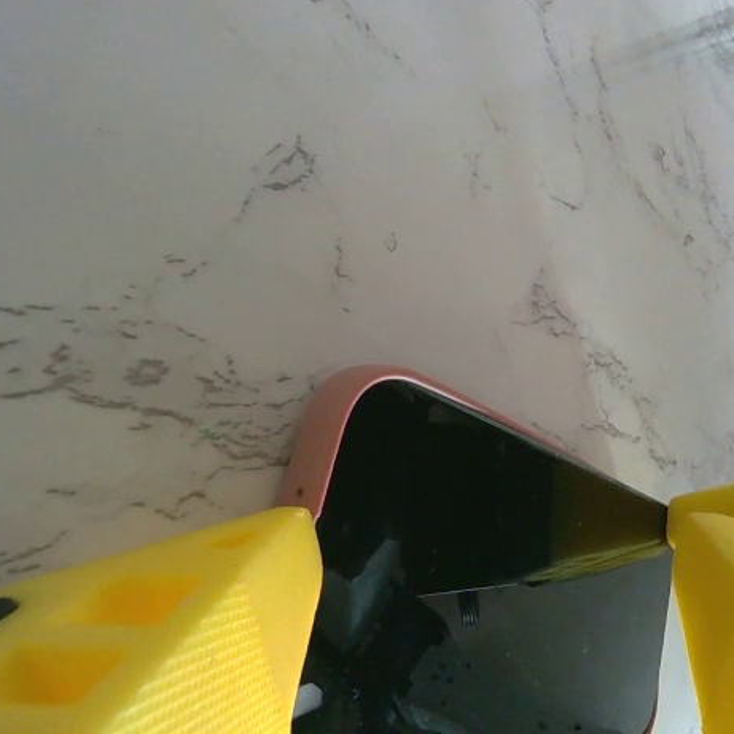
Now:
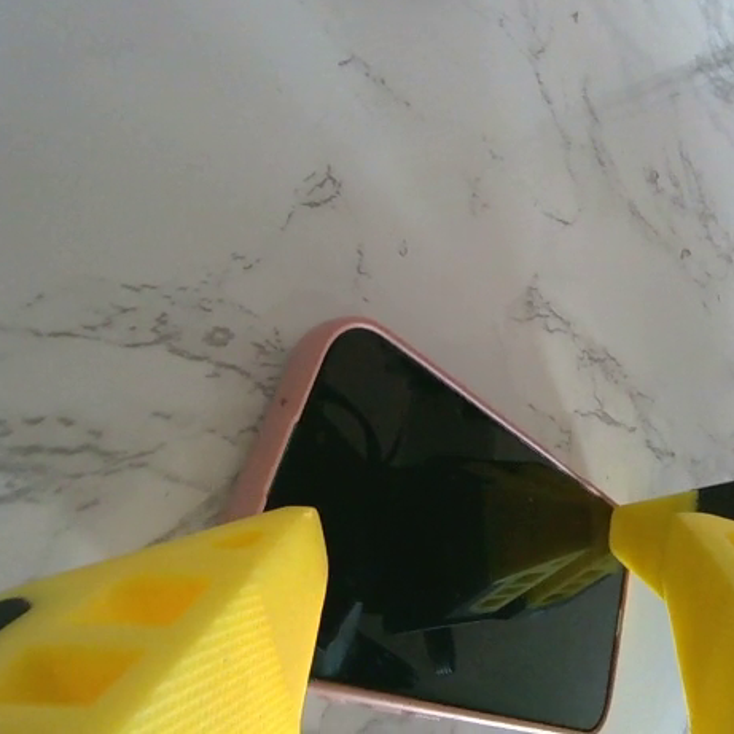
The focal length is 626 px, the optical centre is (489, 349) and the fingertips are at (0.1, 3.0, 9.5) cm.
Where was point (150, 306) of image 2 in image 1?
[42, 336]
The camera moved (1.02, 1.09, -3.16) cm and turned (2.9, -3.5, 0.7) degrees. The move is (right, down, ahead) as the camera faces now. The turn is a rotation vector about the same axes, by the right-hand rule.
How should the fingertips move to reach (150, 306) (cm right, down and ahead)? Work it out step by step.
In image 1: (42, 336)
Lens distortion: small
Without the rotation = (42, 336) rotated by (-2.9, 3.5, -0.7) degrees = (97, 373)
Parallax in y = 373 - 306 = 67 px
Pixels from centre = 373 - 349 = 24 px
Depth = (focal length · move down - pixels from centre · move ahead) / parallax = (626 · 1.09 - 24 · (-3.16)) / 67 = (682.34 - (-75.84)) / 67 = 758.18 / 67 = 11.3 cm
Right of the camera = (x - centre x) · depth / focal length = (150 - 489) · 11.3 / 626 = -6.1 cm
Down from the camera = (y - centre y) · depth / focal length = (306 - 349) · 11.3 / 626 = -0.8 cm
Offset = (right, down, depth) - fingertips = (-6.1, -0.8, 11.3) - (0.1, 3.0, 9.5) = (-6.2, -3.8, 1.8) cm
Between the fingers? no
